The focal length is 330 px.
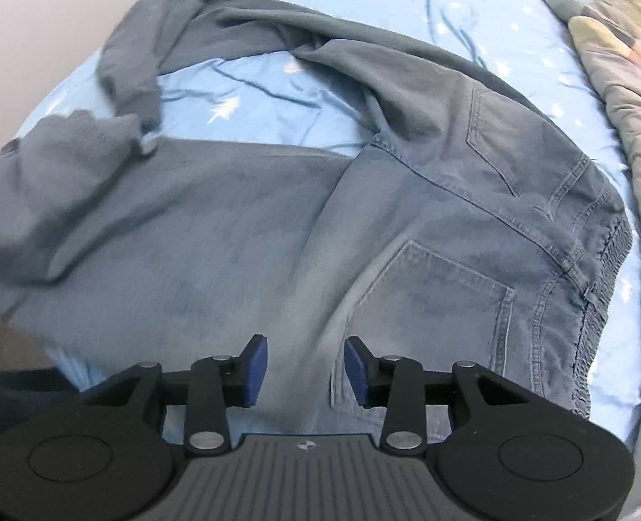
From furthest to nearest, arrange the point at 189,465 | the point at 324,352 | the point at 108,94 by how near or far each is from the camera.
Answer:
the point at 108,94 > the point at 324,352 > the point at 189,465

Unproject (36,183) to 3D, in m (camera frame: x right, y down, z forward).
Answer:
(-0.225, -0.062, 0.190)

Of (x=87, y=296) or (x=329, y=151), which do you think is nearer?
(x=87, y=296)

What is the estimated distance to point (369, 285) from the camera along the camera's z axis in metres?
0.225

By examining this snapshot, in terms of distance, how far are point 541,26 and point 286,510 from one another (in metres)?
0.879

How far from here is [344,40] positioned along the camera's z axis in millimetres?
316

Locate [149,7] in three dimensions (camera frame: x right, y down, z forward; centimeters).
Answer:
(-20.9, -31.8, 28.8)

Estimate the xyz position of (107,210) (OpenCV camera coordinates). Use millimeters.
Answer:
(-186, -45, 249)

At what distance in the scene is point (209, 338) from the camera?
0.227 metres

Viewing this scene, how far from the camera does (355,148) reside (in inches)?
12.83

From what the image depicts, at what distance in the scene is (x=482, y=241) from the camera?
0.268m

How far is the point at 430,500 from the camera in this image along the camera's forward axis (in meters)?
0.040

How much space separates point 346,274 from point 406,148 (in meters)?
0.136

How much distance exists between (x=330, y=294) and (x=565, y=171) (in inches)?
11.85

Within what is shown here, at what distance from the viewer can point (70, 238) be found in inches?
8.88

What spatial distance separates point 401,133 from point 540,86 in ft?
1.143

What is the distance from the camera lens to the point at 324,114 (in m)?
0.337

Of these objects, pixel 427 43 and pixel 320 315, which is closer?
pixel 320 315

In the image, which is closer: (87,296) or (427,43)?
(87,296)

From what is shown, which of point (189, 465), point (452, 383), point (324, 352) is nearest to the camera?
point (189, 465)

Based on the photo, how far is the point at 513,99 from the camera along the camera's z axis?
1.041 ft

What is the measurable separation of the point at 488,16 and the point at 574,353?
0.604 metres

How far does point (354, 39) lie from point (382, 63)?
0.055 metres
